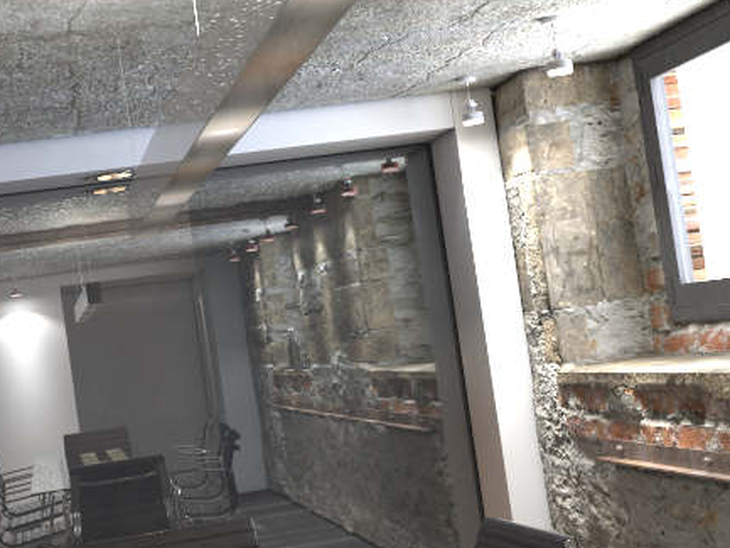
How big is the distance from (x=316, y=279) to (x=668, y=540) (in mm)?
1906

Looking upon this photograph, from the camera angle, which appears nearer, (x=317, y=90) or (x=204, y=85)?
(x=204, y=85)

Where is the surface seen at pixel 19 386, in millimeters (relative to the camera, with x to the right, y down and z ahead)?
(-1321, 432, 5652)

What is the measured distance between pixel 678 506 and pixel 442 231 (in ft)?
6.17

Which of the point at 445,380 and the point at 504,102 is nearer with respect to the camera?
the point at 504,102

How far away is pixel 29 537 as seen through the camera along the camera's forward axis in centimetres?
563

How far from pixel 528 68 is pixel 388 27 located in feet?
4.24

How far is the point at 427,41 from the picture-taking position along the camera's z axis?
15.0ft

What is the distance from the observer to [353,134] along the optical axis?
5.57 metres

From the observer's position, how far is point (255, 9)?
59.7 inches

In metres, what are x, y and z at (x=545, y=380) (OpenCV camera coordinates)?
(0.66, 0.39, 5.49)

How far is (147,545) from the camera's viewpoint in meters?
4.11

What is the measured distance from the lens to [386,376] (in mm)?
5926

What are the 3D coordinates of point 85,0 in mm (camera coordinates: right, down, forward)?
(-642, -626, 3407)

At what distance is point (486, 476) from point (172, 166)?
140 inches

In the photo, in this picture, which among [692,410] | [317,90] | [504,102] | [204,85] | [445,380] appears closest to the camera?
[204,85]

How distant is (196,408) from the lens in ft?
19.0

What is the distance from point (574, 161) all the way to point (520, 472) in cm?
118

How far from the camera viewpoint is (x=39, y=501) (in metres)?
5.64

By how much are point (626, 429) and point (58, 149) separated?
2.22 metres

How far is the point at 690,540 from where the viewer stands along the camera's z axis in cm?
440

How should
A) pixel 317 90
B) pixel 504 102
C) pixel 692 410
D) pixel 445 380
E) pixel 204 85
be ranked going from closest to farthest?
pixel 204 85 < pixel 692 410 < pixel 317 90 < pixel 504 102 < pixel 445 380

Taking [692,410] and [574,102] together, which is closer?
[692,410]
